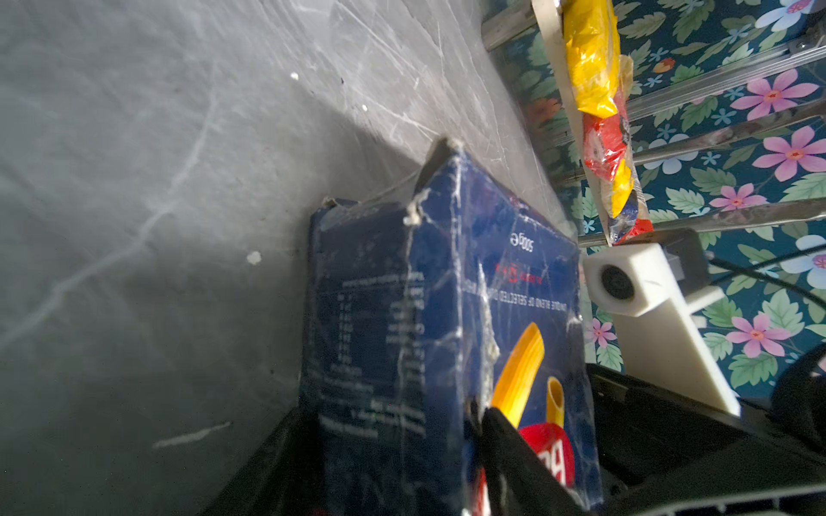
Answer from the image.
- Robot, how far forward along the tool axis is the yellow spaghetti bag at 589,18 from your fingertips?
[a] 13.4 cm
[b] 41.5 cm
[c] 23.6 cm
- c
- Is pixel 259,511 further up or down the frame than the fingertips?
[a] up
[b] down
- b
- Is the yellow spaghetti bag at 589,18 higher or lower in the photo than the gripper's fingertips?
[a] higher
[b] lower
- a
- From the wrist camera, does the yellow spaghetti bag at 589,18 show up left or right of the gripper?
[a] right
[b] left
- a
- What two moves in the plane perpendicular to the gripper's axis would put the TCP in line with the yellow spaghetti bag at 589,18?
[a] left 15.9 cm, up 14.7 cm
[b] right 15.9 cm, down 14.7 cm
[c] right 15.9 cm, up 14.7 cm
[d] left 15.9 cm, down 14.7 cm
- c
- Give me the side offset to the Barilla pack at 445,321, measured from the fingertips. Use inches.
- Right 0.5 in
